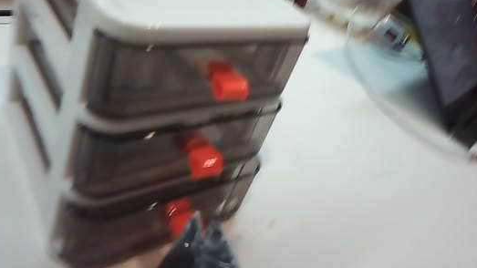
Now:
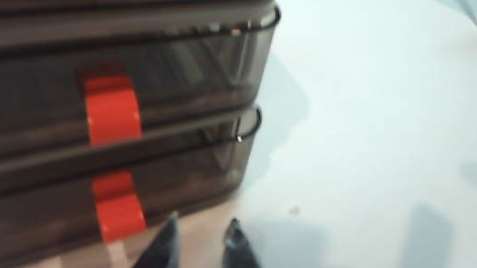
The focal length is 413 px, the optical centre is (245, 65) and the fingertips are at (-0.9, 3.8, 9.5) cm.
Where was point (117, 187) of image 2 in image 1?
[181, 207]
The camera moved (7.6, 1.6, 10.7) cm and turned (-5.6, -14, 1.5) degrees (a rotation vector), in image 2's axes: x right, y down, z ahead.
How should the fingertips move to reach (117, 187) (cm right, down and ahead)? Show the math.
Match in image 1: (181, 207)
Lens distortion: small
With the camera's turn undone = (181, 207) rotated by (5.6, 14, -1.5) degrees = (286, 163)
Parallax in x = 286 − 117 = 169 px
Pixels from centre = 286 − 245 = 41 px
Depth = (focal length × move right − pixels from centre × move ahead) ÷ parallax = (413 × 7.6 − 41 × 10.7) ÷ 169 = (3138.8 − 438.7) ÷ 169 = 2700.1 ÷ 169 = 16.0 cm
Right of the camera = (x − centre x) × depth ÷ focal length = (117 − 245) × 16.0 ÷ 413 = -5.0 cm
Down from the camera = (y − centre y) × depth ÷ focal length = (187 − 65) × 16.0 ÷ 413 = 4.7 cm
Offset = (right, down, depth) − fingertips = (-5.0, 4.7, 16.0) − (-0.9, 3.8, 9.5) = (-4.1, 0.9, 6.5) cm
Would closing now pinch that exact spot? no
